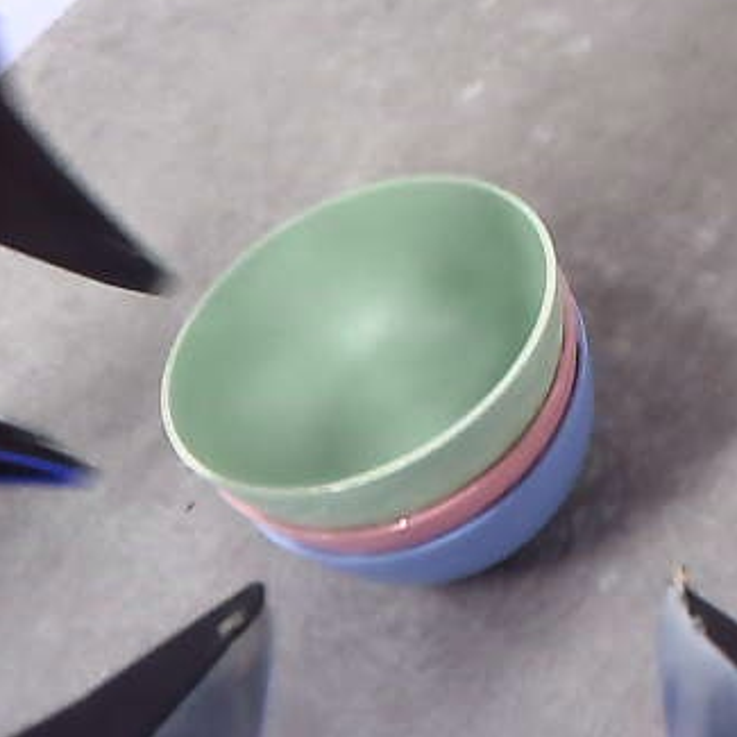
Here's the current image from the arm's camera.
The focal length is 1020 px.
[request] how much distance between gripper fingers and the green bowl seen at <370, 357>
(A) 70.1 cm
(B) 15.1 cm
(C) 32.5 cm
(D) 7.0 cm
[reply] (C)
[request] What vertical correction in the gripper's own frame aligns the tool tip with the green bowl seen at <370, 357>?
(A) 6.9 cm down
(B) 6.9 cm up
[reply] (A)
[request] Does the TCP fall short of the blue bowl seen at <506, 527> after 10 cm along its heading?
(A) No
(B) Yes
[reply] (B)
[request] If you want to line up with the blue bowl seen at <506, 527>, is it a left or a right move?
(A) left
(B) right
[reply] (B)
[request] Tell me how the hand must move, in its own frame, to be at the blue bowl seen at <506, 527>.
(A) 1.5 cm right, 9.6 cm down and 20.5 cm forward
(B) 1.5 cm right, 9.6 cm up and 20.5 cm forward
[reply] (A)
